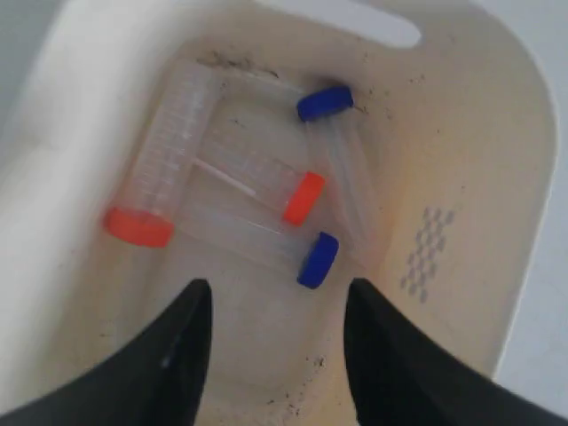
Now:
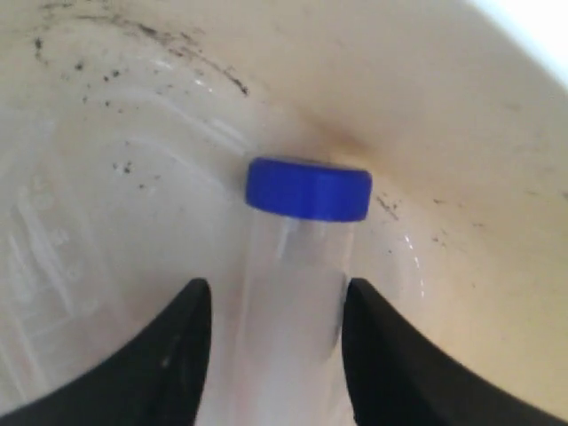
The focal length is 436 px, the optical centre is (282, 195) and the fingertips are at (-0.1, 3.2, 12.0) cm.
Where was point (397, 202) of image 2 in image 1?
[365, 105]
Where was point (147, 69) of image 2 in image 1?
[235, 79]
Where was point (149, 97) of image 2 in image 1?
[238, 90]
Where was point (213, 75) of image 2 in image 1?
[261, 74]
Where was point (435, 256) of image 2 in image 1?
[392, 126]
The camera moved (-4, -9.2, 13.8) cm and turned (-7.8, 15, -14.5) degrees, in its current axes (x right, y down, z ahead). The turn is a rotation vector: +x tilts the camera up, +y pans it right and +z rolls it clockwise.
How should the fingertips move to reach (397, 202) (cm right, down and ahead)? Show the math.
Match in image 1: (365, 105)
Lens distortion: small
Corrected for the turn = (365, 105) rotated by (7.8, -15, 14.5) degrees = (279, 54)
Shift in y = 54 - 202 = -148 px
Pixels from centre = 54 - 195 = -141 px
Depth = (focal length * move down - pixels from centre * move ahead) / shift = (436 * (-9.2) - (-141) * 13.8) / (-148) = (-4011.2 - (-1945.8)) / (-148) = -2065.4 / (-148) = 14.0 cm
Right of the camera = (x - centre x) * depth / focal length = (397 - 282) * 14.0 / 436 = 3.7 cm
Down from the camera = (y - centre y) * depth / focal length = (202 - 195) * 14.0 / 436 = 0.2 cm
Offset = (right, down, depth) - fingertips = (3.7, 0.2, 14.0) - (-0.1, 3.2, 12.0) = (3.8, -3.0, 2.0) cm
Would closing now pinch that exact spot? no
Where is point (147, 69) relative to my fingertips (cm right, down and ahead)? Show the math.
Match in image 1: (235, 79)
Lens distortion: small
Corrected for the turn = (235, 79) rotated by (7.8, -15, 14.5) degrees = (152, -20)
Shift in y = -20 - 69 = -89 px
Pixels from centre = -20 - 195 = -215 px
Depth = (focal length * move down - pixels from centre * move ahead) / shift = (436 * (-9.2) - (-215) * 13.8) / (-89) = (-4011.2 - (-2967)) / (-89) = -1044.2 / (-89) = 11.7 cm
Right of the camera = (x - centre x) * depth / focal length = (147 - 282) * 11.7 / 436 = -3.6 cm
Down from the camera = (y - centre y) * depth / focal length = (69 - 195) * 11.7 / 436 = -3.4 cm
Offset = (right, down, depth) - fingertips = (-3.6, -3.4, 11.7) - (-0.1, 3.2, 12.0) = (-3.5, -6.6, -0.3) cm
Would closing now pinch that exact spot? no
